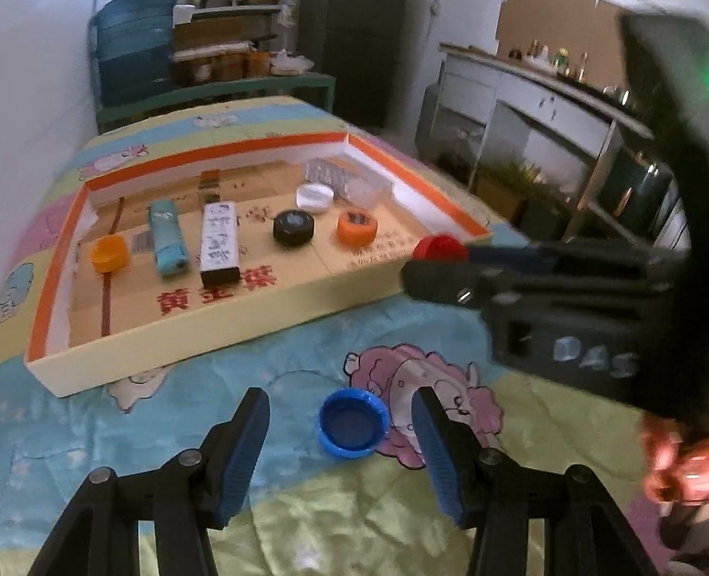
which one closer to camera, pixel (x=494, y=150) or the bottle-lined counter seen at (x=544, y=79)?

bottle-lined counter seen at (x=544, y=79)

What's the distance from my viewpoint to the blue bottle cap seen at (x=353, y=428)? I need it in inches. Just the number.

5.2

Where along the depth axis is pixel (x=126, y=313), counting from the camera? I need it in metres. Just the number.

0.159

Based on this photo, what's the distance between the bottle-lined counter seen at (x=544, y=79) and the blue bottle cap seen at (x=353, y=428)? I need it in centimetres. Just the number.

125.5

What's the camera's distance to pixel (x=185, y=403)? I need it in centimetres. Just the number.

12.9

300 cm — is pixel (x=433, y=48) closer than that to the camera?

yes

